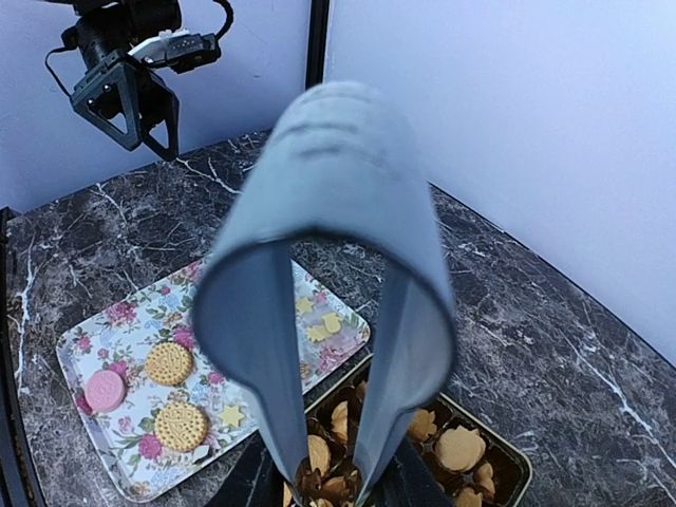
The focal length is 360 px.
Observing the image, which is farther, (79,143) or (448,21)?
(79,143)

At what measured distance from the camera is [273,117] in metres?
0.813

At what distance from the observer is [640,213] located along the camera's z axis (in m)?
0.383

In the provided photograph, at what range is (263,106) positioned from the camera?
0.775m

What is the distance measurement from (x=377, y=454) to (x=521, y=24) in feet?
1.924

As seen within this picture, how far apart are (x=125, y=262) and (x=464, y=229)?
50.4cm

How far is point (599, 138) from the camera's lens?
398 millimetres

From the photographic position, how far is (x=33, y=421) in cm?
25.4

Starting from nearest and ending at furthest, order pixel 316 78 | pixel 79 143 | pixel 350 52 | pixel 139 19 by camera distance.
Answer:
pixel 139 19 → pixel 79 143 → pixel 350 52 → pixel 316 78

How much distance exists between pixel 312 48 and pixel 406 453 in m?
0.852

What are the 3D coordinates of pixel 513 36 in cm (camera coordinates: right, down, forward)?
(28.2, -33.1, 43.1)

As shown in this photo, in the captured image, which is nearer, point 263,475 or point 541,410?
point 263,475

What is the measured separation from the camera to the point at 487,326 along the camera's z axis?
1.345ft

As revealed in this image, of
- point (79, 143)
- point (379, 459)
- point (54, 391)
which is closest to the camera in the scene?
point (379, 459)

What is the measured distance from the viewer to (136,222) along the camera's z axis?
0.494 m

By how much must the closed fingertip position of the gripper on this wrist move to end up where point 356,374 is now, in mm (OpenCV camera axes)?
(23, 49, 200)

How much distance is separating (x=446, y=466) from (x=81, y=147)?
73.1 centimetres

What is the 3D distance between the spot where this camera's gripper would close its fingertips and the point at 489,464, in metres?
0.229

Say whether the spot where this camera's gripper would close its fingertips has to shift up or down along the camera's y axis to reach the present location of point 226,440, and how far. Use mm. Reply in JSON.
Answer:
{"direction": "down", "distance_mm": 111}

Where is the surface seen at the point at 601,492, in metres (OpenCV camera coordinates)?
(0.287, 0.250, 0.247)

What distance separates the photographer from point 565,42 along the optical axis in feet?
1.230

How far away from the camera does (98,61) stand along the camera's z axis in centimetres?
28.1

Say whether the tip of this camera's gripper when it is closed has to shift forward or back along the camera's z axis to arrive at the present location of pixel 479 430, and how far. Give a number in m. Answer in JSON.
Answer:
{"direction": "forward", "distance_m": 0.166}

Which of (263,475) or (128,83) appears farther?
(128,83)

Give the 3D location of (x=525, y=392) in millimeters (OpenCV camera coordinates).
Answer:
(219, 153, 342)

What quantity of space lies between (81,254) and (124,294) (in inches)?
4.63

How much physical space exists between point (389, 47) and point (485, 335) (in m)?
0.552
